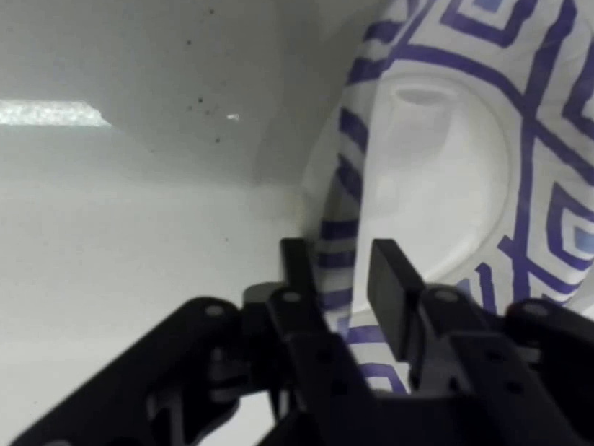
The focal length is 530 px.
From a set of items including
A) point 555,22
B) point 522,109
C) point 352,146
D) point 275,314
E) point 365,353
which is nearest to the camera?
point 275,314

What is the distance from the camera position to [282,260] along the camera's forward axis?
155mm

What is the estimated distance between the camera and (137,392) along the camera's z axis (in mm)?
91

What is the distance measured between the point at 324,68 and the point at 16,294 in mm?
138

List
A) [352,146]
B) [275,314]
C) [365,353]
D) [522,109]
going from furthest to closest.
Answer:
[365,353], [522,109], [352,146], [275,314]

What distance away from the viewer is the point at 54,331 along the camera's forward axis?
0.658ft

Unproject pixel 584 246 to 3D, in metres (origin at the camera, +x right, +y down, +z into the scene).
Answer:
(0.099, 0.008, 0.195)

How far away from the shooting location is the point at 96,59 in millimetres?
154

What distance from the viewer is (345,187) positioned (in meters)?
0.149

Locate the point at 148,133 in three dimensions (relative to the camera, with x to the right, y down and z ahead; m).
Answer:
(-0.049, -0.030, 0.171)

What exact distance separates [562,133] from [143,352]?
0.157 meters

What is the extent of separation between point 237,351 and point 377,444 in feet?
0.160

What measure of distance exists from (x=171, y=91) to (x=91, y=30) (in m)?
0.029

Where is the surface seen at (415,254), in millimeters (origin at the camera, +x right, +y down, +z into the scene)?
(47, 13, 219)

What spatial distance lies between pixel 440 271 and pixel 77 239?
14.4 cm

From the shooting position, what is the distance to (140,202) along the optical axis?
18.2 centimetres

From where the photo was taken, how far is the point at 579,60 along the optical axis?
6.85 inches

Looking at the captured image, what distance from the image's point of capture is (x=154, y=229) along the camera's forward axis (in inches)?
7.45

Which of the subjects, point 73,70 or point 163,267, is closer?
point 73,70

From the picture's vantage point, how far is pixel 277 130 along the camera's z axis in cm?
18.2

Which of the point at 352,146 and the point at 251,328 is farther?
the point at 352,146

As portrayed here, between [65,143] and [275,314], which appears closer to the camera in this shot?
[275,314]

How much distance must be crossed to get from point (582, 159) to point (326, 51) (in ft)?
0.306
